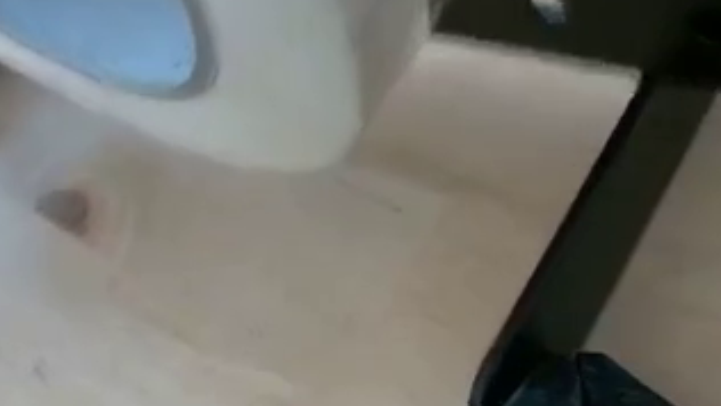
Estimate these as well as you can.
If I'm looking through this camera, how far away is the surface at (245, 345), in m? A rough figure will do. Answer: 0.14 m
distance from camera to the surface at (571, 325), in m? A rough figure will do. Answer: 0.11 m
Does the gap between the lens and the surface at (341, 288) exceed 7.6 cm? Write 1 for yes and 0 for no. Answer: 1
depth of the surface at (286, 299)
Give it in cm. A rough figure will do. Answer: 14 cm
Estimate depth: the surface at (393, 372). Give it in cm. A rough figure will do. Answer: 12 cm
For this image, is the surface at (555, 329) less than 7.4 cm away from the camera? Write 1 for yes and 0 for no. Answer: 0
